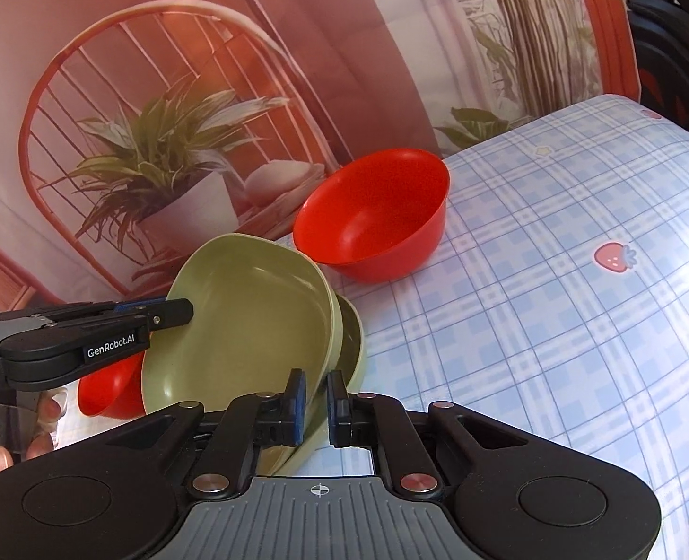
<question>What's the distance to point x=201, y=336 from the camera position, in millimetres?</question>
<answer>214 mm or so.</answer>
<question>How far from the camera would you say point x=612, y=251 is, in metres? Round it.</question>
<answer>That's 0.19 m.</answer>
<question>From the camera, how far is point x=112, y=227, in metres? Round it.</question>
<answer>Depth: 0.44 m.</answer>
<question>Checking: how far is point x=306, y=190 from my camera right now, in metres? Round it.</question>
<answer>Looks like 0.47 m.</answer>
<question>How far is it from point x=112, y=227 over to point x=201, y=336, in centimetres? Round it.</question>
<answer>Close to 35 cm.</answer>
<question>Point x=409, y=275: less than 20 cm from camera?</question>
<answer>no</answer>
